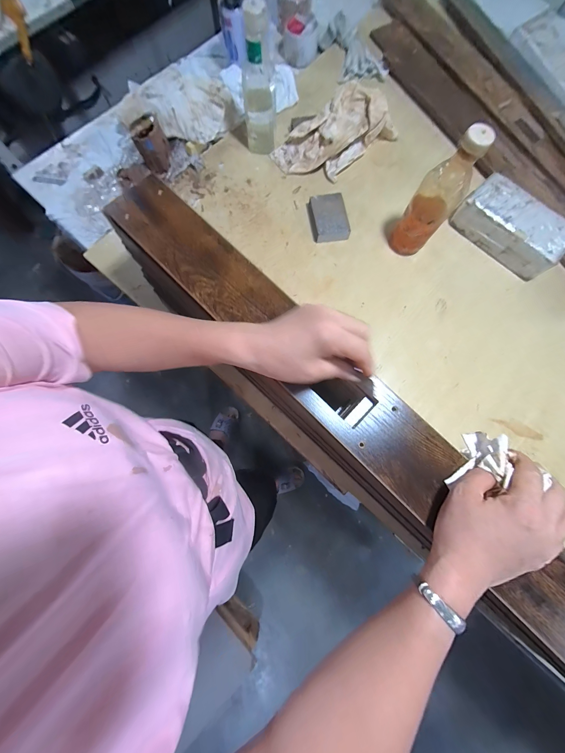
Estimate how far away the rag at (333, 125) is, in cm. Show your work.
Endpoints: (282, 171), (387, 100)
Physical span ≈ 27.2 cm
Span in pixels = √((387 − 282)² + (171 − 100)²) = 127 px
Focal length ≈ 260 px
Depth = focal length × physical span ÷ span in pixels = 260 × 27.2 ÷ 127 = 55.7 cm
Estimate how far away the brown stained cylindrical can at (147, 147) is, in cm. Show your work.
Endpoints: (137, 118), (166, 173)
Physical span ≈ 13.3 cm
Span in pixels = √((166 − 137)² + (173 − 118)²) = 62 px
Depth = focal length × physical span ÷ span in pixels = 260 × 13.3 ÷ 62 = 55.8 cm
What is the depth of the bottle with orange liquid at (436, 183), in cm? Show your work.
Endpoints: (493, 128), (392, 250)
Physical span ≈ 27.6 cm
Span in pixels = √((493 − 392)² + (250 − 128)²) = 158 px
Depth = focal length × physical span ÷ span in pixels = 260 × 27.6 ÷ 158 = 45.4 cm
